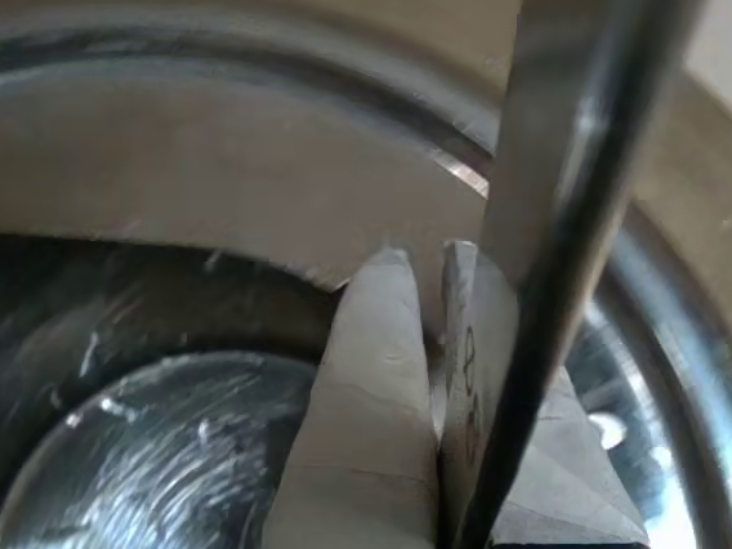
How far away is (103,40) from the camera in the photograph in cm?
17.3

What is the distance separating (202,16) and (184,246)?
1.96 inches

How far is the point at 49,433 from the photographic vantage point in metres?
0.151

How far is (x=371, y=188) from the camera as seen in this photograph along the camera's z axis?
0.167 metres

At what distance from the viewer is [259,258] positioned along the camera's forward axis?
162mm

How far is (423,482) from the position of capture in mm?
89

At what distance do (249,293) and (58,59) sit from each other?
0.207 ft

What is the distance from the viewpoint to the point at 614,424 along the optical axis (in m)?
0.151

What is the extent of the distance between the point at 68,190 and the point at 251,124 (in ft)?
0.126

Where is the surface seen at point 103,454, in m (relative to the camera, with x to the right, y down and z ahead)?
(-0.048, 0.033, 0.150)

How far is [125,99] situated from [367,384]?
0.098m

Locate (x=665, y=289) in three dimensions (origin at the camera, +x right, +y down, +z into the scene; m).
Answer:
(0.056, 0.003, 0.158)

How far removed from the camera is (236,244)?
0.163 metres

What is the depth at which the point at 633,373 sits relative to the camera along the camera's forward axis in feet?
0.503

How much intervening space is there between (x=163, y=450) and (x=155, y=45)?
82mm

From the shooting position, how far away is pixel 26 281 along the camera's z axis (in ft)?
0.521

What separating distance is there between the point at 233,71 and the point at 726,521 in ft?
0.416

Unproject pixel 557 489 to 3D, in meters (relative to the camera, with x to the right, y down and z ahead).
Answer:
(0.020, 0.023, 0.088)
